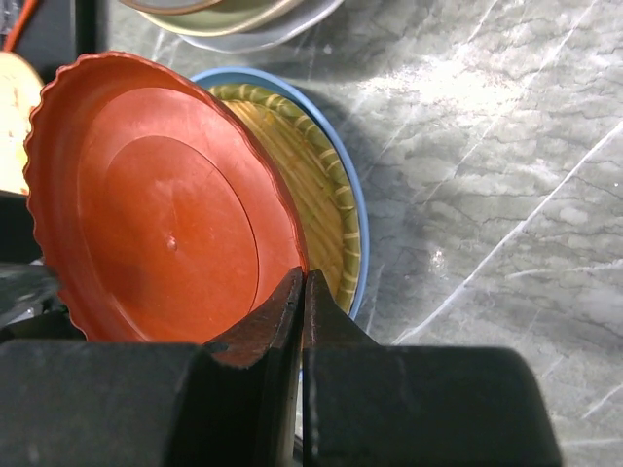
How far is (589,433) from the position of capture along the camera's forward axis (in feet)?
0.567

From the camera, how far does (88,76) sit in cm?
16.5

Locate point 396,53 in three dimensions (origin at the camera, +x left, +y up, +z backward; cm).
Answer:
(-4.0, 9.1, -19.5)

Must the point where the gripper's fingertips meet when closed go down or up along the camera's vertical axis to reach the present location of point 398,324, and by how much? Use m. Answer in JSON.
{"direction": "down", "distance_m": 0.034}

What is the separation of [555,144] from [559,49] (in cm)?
3.9

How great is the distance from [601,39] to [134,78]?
7.54 inches

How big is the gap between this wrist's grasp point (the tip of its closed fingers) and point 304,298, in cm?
3.4

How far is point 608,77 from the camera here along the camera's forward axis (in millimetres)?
151

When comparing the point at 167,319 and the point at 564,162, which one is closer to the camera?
the point at 564,162

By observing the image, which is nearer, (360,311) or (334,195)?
(334,195)

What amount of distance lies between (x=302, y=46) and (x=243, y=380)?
22.0 cm

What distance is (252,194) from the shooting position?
0.512 ft

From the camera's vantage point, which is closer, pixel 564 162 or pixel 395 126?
pixel 564 162

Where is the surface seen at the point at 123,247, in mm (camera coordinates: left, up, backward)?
(108, -9, -209)

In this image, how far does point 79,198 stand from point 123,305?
66mm

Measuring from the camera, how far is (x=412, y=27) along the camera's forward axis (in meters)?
0.189

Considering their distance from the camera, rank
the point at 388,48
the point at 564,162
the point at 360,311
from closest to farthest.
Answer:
1. the point at 564,162
2. the point at 388,48
3. the point at 360,311

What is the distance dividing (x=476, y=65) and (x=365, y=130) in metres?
0.063

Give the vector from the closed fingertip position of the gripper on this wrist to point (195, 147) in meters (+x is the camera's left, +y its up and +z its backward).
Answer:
(0.048, 0.055, -0.016)

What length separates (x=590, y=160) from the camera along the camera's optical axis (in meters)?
0.158

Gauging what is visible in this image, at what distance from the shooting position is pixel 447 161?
189 millimetres

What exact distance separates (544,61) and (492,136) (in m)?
0.036

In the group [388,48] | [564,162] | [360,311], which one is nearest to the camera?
[564,162]

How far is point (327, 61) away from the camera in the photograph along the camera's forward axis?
0.711 ft

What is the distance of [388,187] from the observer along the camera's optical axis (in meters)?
0.208

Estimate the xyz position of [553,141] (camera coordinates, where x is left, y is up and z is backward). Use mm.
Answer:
(-101, 39, -164)

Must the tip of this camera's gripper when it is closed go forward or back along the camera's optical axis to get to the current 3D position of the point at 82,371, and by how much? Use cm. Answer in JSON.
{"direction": "back", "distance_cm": 11.6}
